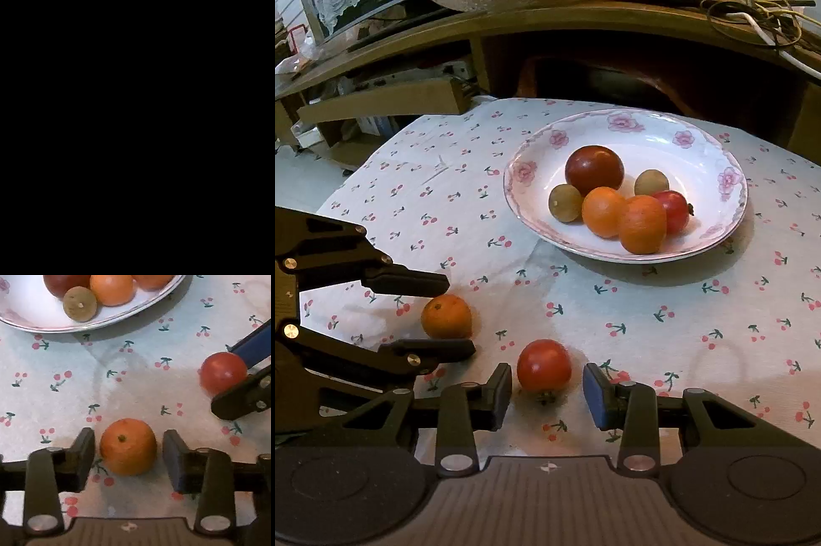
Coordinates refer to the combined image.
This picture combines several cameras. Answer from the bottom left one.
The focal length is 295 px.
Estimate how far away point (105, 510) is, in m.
0.15
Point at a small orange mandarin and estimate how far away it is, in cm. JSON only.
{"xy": [128, 445], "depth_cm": 14.4}
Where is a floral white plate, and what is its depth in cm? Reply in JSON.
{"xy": [16, 291], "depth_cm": 24.5}
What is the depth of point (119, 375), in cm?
19.8
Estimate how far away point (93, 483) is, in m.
0.16
